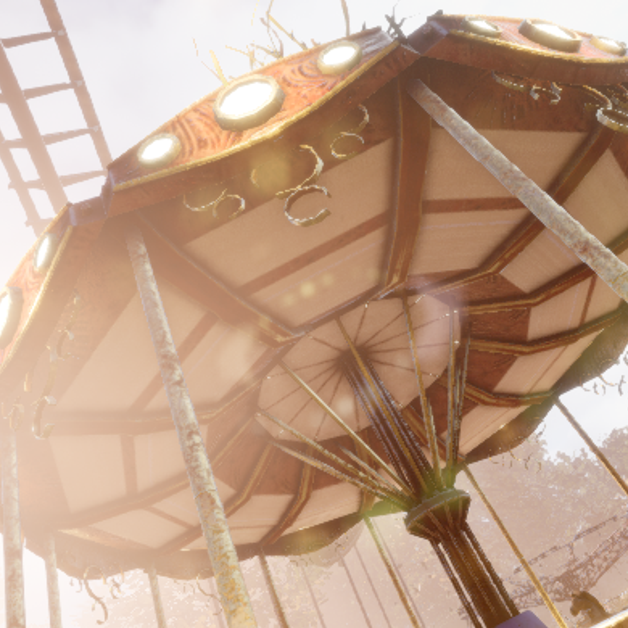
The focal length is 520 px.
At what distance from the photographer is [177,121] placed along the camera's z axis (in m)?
3.09

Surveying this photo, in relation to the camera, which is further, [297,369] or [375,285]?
[297,369]

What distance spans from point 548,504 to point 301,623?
49109 millimetres

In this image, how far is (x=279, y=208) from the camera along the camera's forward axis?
134 inches

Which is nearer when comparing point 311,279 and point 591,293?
point 311,279

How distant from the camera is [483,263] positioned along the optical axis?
187 inches

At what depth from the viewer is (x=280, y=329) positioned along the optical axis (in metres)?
4.20

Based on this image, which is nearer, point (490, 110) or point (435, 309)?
point (490, 110)

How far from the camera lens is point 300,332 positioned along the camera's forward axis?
4.59 metres

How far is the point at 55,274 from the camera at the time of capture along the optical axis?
3.01 m

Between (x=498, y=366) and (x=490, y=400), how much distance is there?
2.08 feet

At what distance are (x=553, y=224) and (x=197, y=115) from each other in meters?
2.05

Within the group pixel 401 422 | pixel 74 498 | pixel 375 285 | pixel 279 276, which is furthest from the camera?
pixel 401 422

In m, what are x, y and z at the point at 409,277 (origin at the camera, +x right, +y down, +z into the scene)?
(0.86, -0.32, 4.62)

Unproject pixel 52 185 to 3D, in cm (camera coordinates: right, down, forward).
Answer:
(-565, -275, 1141)

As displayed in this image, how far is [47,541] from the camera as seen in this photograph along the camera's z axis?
5037 millimetres

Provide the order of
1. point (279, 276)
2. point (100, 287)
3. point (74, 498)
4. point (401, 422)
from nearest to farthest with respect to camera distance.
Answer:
point (100, 287) < point (279, 276) < point (74, 498) < point (401, 422)

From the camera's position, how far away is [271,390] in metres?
5.74

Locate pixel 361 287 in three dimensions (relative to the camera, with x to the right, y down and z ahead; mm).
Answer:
(401, -218, 4330)

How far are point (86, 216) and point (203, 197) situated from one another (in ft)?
2.24

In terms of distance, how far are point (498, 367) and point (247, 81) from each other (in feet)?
16.8

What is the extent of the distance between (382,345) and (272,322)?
2.59m

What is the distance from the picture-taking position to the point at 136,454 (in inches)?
186
